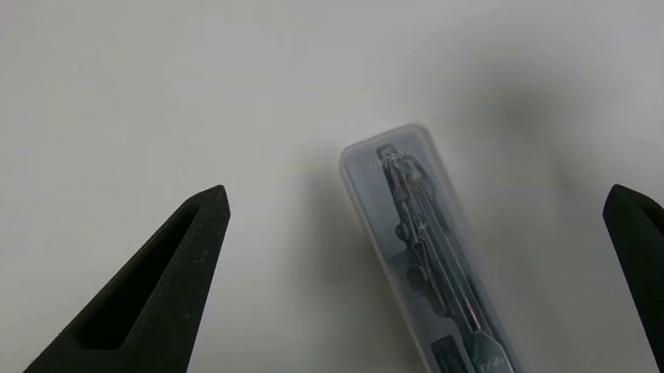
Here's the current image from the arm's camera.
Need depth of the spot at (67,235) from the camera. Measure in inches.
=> Around 8.4 inches
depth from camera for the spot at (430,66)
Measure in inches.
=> Around 9.7 inches
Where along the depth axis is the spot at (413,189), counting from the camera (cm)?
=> Around 21.4 centimetres
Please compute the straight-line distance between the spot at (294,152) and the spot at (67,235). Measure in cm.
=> Around 10.1 centimetres
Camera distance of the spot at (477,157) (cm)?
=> Around 23.4 centimetres
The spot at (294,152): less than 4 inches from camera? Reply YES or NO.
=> NO
